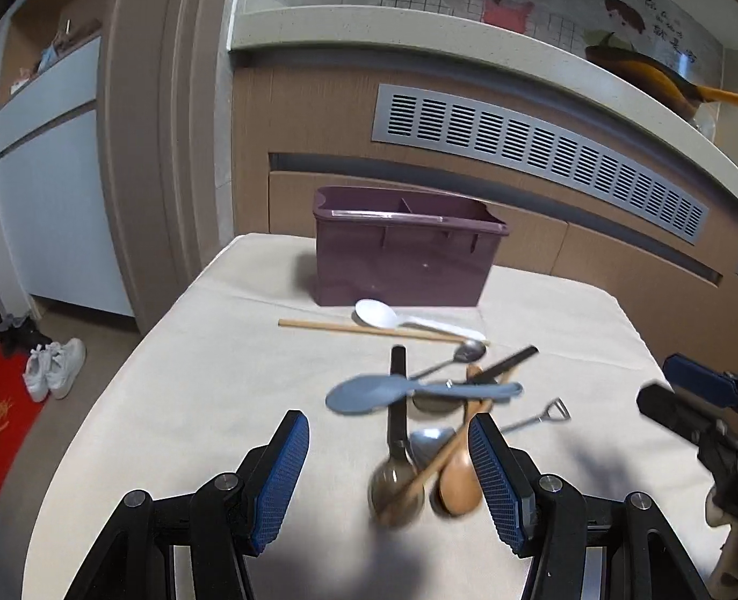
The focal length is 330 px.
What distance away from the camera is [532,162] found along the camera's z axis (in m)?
0.379

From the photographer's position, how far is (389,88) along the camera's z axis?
1.169 feet

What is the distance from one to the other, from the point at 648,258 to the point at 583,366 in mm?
310

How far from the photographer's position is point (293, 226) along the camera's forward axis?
0.477m

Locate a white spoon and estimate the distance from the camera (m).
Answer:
[386,313], 0.323 m

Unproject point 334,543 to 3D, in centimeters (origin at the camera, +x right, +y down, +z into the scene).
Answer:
(-2.2, 13.7, 15.0)

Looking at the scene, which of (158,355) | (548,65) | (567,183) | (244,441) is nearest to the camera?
(244,441)

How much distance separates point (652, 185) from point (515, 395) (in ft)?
1.374

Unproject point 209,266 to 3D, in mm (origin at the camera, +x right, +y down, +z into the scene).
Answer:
(-192, -43, 365)

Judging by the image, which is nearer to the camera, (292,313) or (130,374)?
(130,374)

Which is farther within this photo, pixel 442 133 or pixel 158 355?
pixel 442 133

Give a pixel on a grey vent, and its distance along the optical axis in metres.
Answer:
(536, 149), 0.368 metres

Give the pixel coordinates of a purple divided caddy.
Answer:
(402, 245)

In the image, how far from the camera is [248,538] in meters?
0.057

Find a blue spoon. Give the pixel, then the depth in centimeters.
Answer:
[370, 393], 23.0 centimeters

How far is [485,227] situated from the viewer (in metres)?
0.292

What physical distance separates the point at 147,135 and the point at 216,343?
266 mm

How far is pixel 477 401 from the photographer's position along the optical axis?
24.3 cm

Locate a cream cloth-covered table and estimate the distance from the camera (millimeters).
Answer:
(182,412), 208 millimeters

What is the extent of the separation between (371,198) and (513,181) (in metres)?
0.206

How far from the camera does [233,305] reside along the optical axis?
1.039 ft

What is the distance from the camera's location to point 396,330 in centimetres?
31.2

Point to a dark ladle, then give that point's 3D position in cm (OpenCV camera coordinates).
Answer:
(392, 488), at (1.3, 11.2, 17.5)
